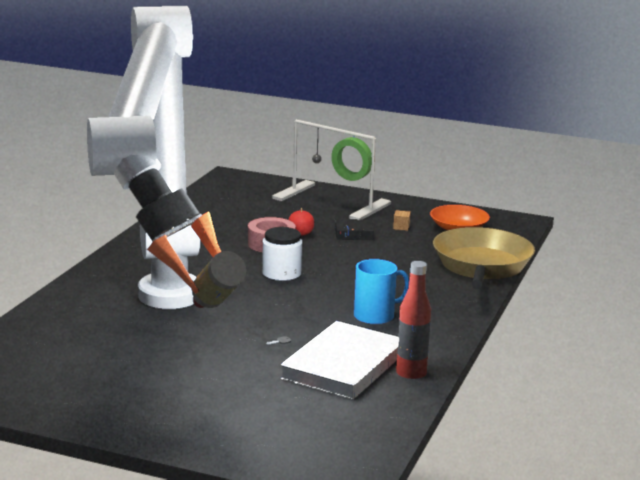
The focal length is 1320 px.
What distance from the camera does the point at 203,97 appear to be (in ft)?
25.688

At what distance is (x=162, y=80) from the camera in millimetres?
2592

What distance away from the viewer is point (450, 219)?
340.0 cm

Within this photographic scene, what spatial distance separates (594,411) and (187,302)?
6.611ft

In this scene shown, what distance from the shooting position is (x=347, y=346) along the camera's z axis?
103.91 inches

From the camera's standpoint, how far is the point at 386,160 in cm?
683.6

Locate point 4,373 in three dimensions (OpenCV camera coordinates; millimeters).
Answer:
(-607, 257, 2549)

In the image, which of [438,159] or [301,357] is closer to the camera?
[301,357]

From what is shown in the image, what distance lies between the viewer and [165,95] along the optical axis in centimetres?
275.9

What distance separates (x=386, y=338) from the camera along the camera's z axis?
267.9 centimetres

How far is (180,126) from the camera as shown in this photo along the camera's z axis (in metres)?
2.790

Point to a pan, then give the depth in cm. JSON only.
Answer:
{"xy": [483, 253], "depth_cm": 319.9}

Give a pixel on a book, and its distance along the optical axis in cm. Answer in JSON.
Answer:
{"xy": [342, 360], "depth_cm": 258.1}

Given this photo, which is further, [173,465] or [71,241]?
[71,241]

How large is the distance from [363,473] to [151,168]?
662 mm

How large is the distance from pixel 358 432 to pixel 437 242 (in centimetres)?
87.9

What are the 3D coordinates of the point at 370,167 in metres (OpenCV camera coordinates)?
(0.130, -0.186, 3.401)

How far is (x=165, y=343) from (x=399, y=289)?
0.584m

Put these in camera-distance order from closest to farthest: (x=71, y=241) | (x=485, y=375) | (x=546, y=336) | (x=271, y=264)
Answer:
(x=271, y=264) → (x=485, y=375) → (x=546, y=336) → (x=71, y=241)
